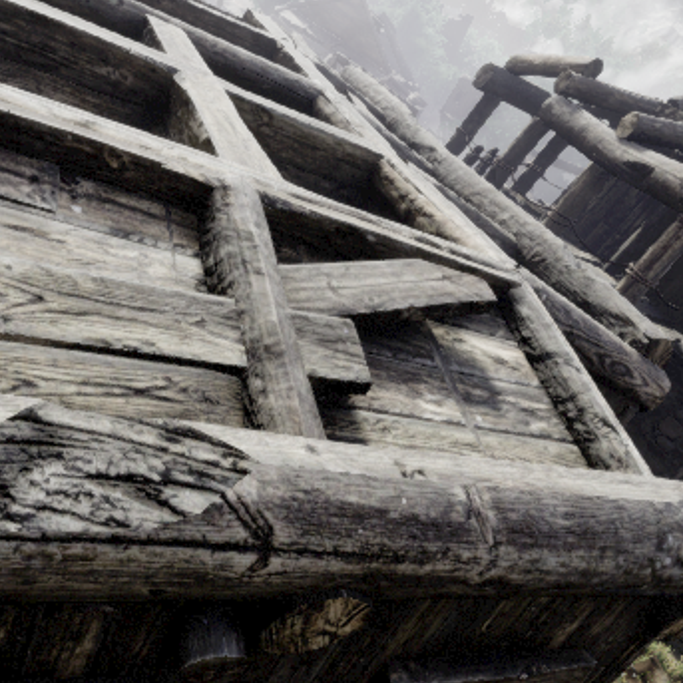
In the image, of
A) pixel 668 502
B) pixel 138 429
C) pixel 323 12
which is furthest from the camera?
pixel 323 12

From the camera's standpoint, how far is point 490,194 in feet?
27.5

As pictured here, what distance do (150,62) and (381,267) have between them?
2967 millimetres

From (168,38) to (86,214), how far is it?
4004mm

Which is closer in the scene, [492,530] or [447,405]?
[492,530]

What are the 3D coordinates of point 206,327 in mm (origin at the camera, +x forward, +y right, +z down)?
(2724, -590, -50)

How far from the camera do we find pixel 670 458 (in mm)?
11310

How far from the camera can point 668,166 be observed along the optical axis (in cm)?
1045

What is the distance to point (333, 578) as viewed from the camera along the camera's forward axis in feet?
6.64

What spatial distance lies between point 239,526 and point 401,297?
206 centimetres

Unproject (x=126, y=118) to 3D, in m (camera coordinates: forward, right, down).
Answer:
(5.40, -1.81, -1.83)

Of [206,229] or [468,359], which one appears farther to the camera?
[468,359]

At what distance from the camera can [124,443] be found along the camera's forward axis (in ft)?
6.11

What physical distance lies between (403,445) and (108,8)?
19.6ft

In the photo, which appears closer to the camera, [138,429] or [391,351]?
[138,429]

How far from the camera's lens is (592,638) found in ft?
10.7

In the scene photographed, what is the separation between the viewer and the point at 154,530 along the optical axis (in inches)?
67.1

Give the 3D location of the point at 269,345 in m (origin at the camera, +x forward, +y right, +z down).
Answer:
(2.76, -0.32, 0.03)

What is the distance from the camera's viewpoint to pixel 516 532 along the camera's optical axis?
2.39m

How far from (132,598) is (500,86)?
49.8ft

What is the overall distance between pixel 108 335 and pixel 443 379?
6.26ft

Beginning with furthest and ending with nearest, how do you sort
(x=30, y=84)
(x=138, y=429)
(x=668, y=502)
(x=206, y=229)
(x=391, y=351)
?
1. (x=30, y=84)
2. (x=391, y=351)
3. (x=206, y=229)
4. (x=668, y=502)
5. (x=138, y=429)

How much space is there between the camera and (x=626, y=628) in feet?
11.0
